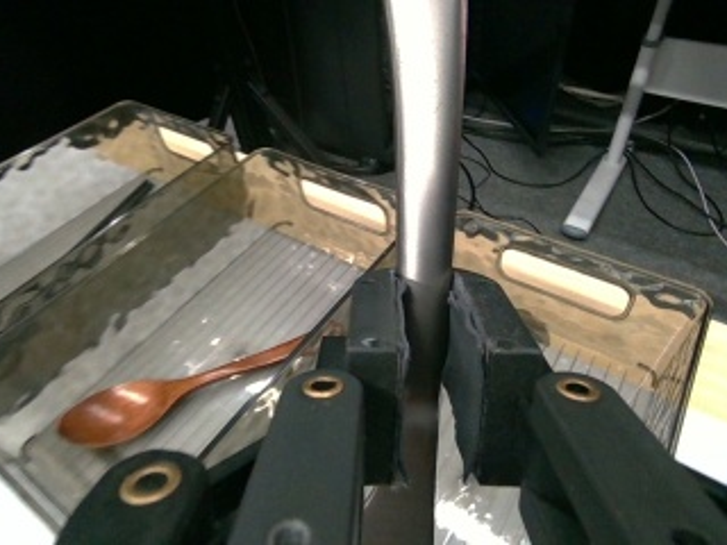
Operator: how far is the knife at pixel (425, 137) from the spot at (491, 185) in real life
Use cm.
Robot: Straight line: 155 cm.
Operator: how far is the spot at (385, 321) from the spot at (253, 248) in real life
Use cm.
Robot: Straight line: 36 cm.
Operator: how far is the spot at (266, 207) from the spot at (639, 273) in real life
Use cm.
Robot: Straight line: 29 cm.
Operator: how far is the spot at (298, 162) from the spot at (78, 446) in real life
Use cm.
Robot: Straight line: 24 cm.
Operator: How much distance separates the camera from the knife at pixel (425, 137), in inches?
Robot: That's 3 in.
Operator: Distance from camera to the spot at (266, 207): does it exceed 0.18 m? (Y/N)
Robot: Y
